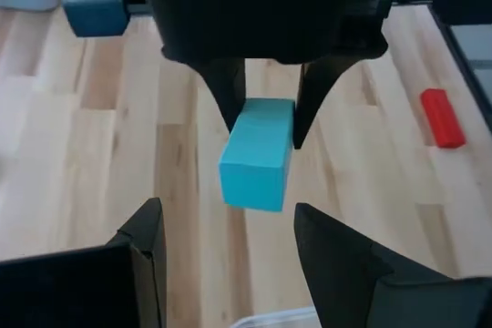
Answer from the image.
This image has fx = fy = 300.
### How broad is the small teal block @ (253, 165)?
1.3in

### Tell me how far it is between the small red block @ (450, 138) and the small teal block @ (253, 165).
12.3in

